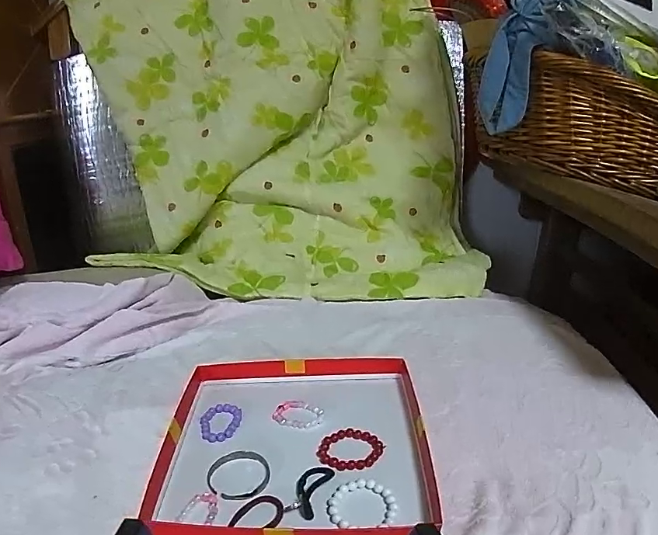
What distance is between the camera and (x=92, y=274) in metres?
0.882

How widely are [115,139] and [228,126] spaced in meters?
0.334

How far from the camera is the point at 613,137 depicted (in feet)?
2.281

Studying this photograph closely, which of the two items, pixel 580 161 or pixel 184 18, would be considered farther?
pixel 184 18

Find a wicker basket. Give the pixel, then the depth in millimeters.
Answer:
(578, 126), 715 millimeters

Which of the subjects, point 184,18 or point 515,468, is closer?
point 515,468

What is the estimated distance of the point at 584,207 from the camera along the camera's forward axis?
2.281ft

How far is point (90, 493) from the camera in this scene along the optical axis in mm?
411

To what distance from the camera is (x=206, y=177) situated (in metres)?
1.039

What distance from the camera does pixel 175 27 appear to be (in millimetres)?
1005

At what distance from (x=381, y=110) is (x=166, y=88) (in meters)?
0.493

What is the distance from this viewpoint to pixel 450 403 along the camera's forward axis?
1.824ft

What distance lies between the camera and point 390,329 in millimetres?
749

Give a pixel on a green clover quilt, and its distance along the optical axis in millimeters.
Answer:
[267, 111], 1024 millimeters

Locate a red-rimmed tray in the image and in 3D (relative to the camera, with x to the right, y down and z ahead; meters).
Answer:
[410, 407], at (0.095, 0.156, 0.525)

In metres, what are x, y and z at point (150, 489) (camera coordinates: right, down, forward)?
(-0.166, 0.200, 0.383)

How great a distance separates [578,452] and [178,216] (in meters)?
0.925

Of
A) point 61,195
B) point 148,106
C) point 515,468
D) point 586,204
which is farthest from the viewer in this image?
point 61,195

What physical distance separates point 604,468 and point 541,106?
0.582 meters

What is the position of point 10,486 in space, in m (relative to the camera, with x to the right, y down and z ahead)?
(-0.361, 0.227, 0.408)

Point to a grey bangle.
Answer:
(238, 474)
